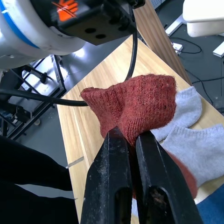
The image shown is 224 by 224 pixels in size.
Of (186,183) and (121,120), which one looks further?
(121,120)

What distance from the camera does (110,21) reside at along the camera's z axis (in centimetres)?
8.8

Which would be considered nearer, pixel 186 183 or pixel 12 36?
pixel 186 183

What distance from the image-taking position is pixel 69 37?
121 mm

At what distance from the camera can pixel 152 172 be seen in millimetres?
62

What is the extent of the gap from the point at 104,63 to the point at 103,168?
45.3 centimetres

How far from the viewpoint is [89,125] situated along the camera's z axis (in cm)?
41.4

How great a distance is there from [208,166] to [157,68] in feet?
0.701

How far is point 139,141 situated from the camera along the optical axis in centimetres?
7.6

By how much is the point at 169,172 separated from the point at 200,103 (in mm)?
260

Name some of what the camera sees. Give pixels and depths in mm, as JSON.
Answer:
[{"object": "held sock", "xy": [143, 100], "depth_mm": 83}]

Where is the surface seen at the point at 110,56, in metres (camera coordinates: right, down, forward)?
(-0.003, -0.150, 0.491)

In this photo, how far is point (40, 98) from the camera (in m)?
0.145

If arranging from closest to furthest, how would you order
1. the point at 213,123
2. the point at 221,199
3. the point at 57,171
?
the point at 221,199 → the point at 213,123 → the point at 57,171

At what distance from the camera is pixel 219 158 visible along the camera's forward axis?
0.237 metres

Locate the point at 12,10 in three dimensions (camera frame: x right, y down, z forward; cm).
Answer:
(-5.5, -5.6, 9.9)

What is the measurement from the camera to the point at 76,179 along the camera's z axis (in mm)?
369
